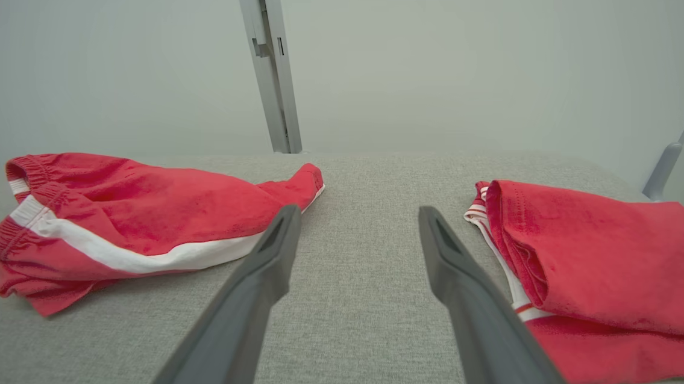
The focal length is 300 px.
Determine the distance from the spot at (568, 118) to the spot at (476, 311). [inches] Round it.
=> Roughly 32 inches
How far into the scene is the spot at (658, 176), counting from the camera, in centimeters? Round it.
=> Roughly 72 centimeters
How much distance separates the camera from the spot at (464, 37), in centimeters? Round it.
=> Roughly 60 centimeters
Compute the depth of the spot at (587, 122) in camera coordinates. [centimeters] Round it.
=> Roughly 67 centimeters
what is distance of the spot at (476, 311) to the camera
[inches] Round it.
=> Roughly 3 inches
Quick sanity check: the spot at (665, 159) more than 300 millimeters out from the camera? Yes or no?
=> Yes
